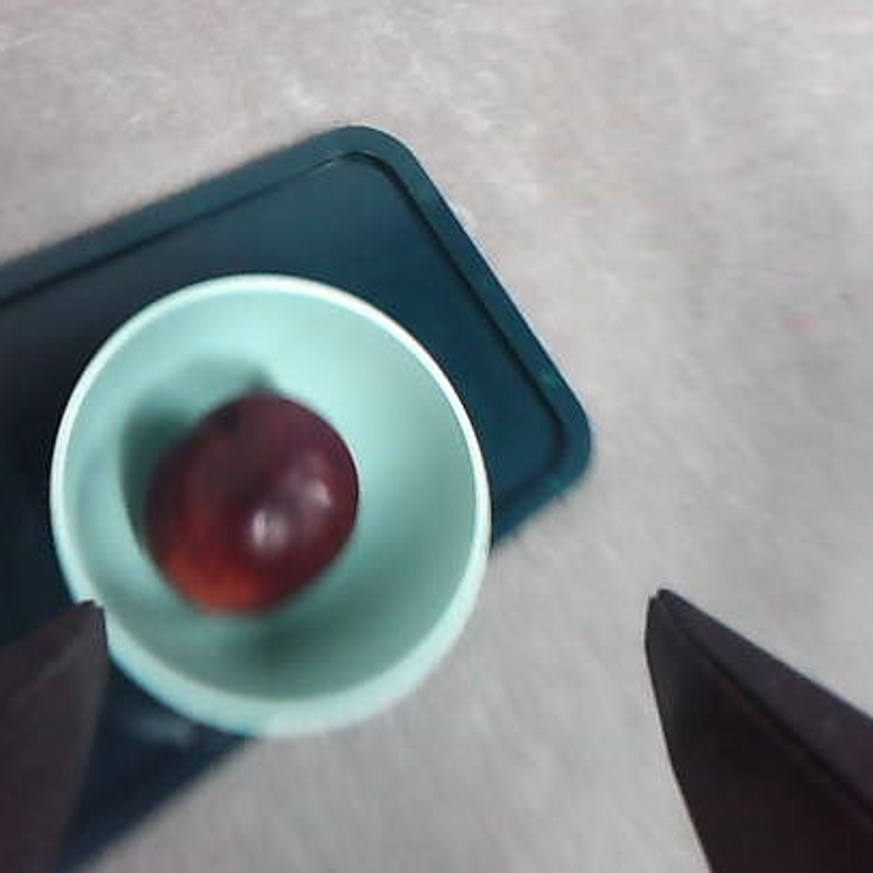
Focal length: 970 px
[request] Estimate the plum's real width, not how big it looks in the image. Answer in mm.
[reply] 62
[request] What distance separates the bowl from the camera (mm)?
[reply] 288
